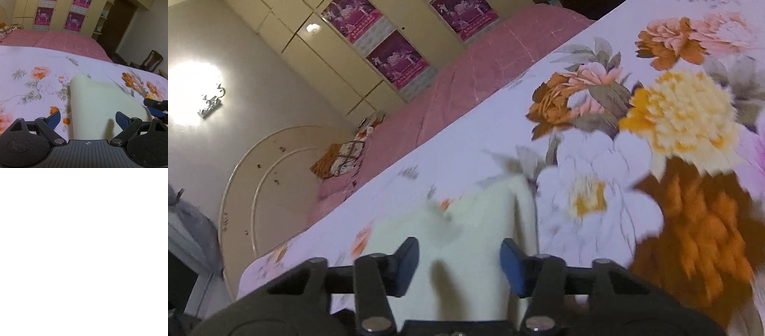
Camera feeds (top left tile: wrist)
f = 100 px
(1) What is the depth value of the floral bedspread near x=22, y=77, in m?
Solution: Around 0.222 m.
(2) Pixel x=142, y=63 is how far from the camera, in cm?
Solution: The camera is 234.1 cm from pixel x=142, y=63.
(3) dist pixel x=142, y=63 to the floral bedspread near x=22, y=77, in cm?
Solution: Looks like 280.9 cm.
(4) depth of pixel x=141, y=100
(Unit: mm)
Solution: That's 316 mm.
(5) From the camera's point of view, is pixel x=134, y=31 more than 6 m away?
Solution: No
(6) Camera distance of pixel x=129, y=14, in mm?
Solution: Estimated at 2366 mm.
